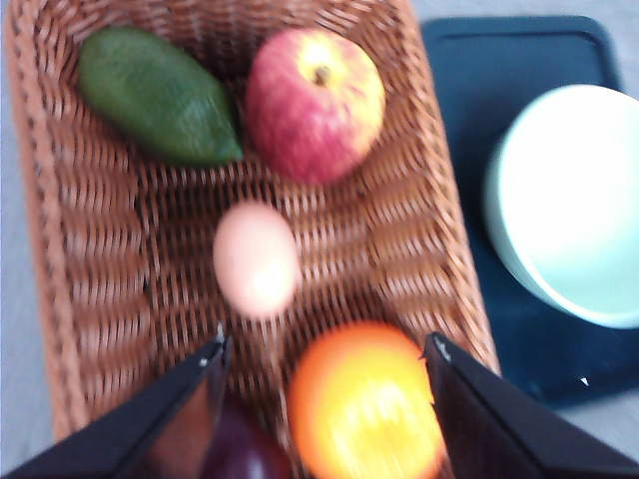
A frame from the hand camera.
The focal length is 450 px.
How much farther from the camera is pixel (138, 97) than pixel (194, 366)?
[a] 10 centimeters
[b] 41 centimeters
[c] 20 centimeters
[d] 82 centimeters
a
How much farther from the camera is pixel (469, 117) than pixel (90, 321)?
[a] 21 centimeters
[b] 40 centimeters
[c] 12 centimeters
c
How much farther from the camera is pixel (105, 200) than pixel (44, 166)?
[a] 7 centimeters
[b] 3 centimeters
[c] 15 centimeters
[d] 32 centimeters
b
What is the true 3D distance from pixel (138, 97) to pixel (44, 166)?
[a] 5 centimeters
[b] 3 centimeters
a
